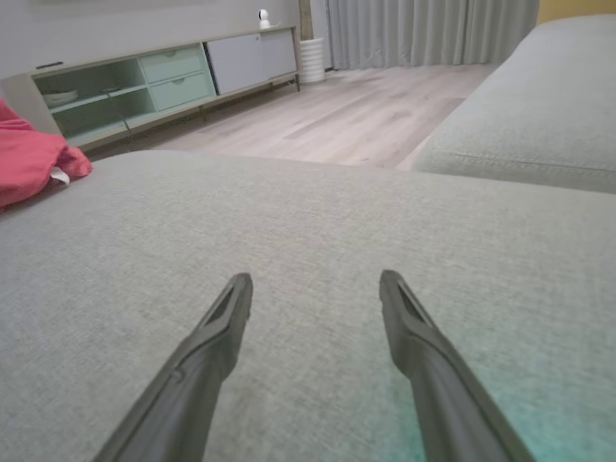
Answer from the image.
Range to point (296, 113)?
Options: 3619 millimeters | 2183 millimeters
2183 millimeters
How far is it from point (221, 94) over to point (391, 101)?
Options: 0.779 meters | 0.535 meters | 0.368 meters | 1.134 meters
1.134 meters
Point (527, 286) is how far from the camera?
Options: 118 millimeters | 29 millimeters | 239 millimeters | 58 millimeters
118 millimeters
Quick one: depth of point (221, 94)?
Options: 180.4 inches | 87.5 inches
87.5 inches
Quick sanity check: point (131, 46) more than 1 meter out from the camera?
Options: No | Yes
Yes
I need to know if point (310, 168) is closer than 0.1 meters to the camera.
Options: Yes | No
No
